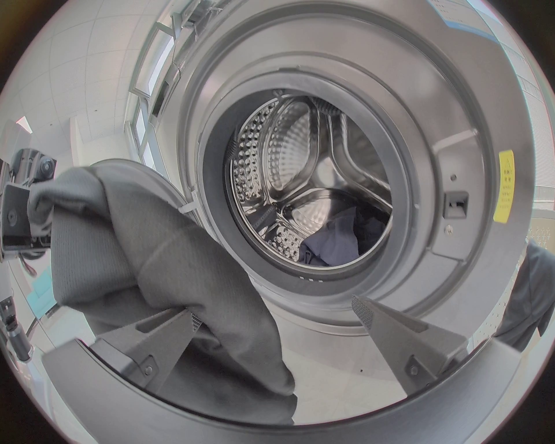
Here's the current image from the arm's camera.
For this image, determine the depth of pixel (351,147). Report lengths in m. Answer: 0.328 meters
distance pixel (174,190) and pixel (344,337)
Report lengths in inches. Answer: 16.8 inches
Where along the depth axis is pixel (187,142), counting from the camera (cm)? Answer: 22.9 centimeters
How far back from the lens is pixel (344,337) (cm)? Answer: 20.4 centimeters
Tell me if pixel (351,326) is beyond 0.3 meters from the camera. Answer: No
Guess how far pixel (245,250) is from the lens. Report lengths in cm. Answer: 31.2 centimeters
